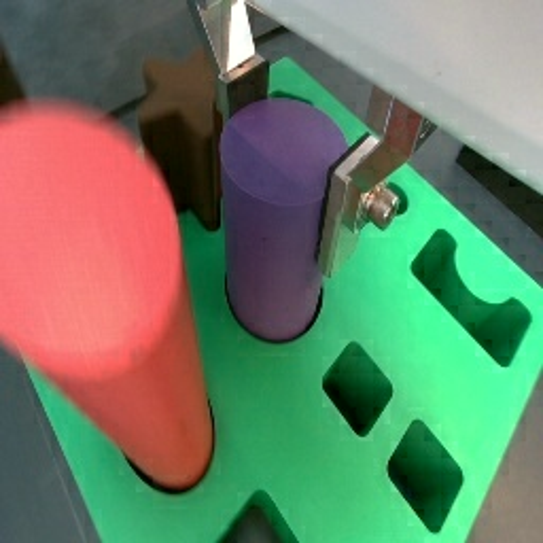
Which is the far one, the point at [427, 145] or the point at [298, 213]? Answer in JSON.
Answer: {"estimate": "point at [427, 145]"}
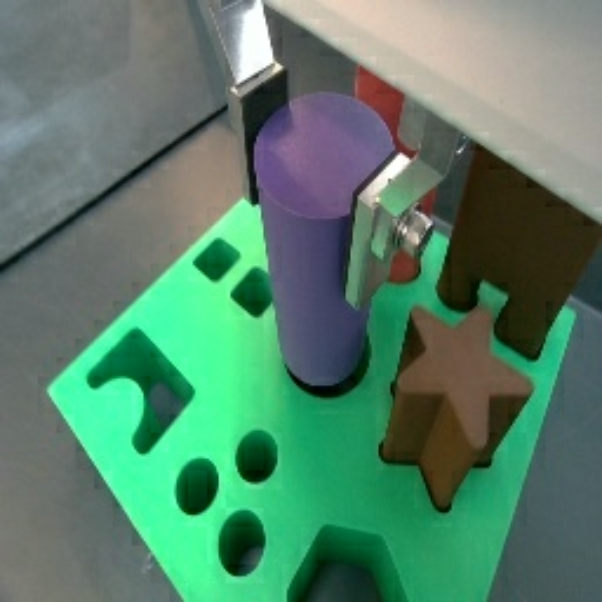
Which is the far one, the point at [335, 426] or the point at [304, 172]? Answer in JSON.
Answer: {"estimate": "point at [335, 426]"}
